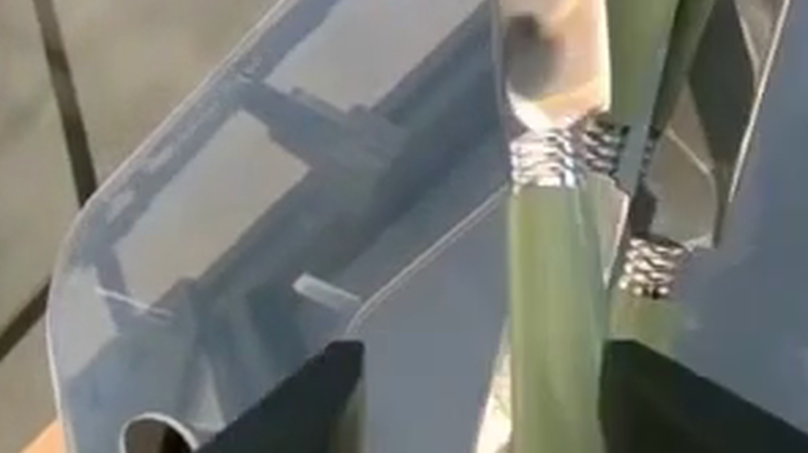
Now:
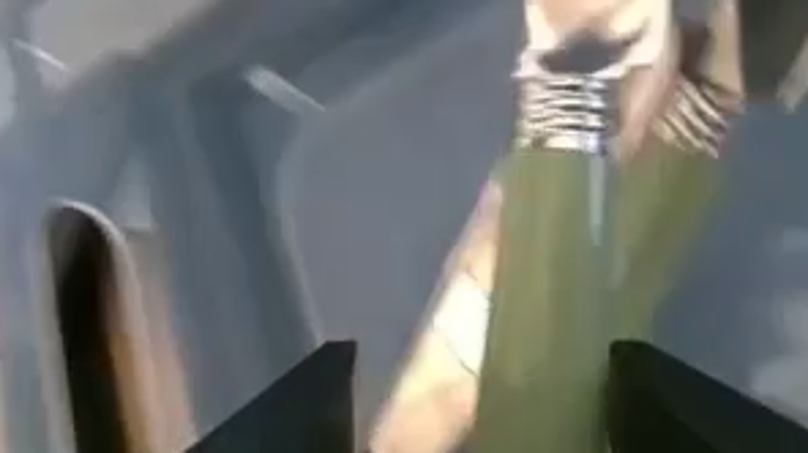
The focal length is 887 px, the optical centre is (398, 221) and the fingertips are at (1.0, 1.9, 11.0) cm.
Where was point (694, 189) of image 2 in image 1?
[660, 325]
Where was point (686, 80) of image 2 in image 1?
[640, 241]
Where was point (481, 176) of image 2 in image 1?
[498, 326]
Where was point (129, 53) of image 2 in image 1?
[194, 277]
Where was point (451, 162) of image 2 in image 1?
[473, 324]
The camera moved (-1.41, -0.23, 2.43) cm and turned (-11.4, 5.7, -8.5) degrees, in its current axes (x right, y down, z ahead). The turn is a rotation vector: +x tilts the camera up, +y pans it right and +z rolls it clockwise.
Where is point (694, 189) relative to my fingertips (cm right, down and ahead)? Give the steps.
In image 1: (660, 325)
Lens distortion: small
Corrected for the turn = (660, 325) rotated by (11.4, -5.7, 8.5) degrees = (560, 178)
Parallax in x = 560 − 694 = -134 px
Pixels from centre = 560 − 398 = 162 px
Depth = (focal length × move right − pixels from centre × move ahead) / parallax = (887 × (-1.41) − 162 × 2.43) / (-134) = (-1250.67 − 393.66) / (-134) = -1644.33 / (-134) = 12.3 cm
Right of the camera = (x − centre x) × depth / focal length = (694 − 398) × 12.3 / 887 = 4.1 cm
Down from the camera = (y − centre y) × depth / focal length = (189 − 221) × 12.3 / 887 = -0.4 cm
Offset = (right, down, depth) − fingertips = (4.1, -0.4, 12.3) − (1.0, 1.9, 11.0) = (3.1, -2.3, 1.3) cm
Between the fingers? no
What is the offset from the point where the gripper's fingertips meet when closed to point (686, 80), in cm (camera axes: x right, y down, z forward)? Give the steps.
In image 1: (640, 241)
Lens distortion: small
Corrected for the turn = (640, 241) rotated by (11.4, -5.7, 8.5) degrees = (557, 94)
Parallax in x = 557 − 686 = -129 px
Pixels from centre = 557 − 398 = 159 px
Depth = (focal length × move right − pixels from centre × move ahead) / parallax = (887 × (-1.41) − 159 × 2.43) / (-129) = (-1250.67 − 386.37) / (-129) = -1637.04 / (-129) = 12.7 cm
Right of the camera = (x − centre x) × depth / focal length = (686 − 398) × 12.7 / 887 = 4.1 cm
Down from the camera = (y − centre y) × depth / focal length = (80 − 221) × 12.7 / 887 = -2.0 cm
Offset = (right, down, depth) − fingertips = (4.1, -2.0, 12.7) − (1.0, 1.9, 11.0) = (3.1, -3.9, 1.7) cm
Between the fingers? no
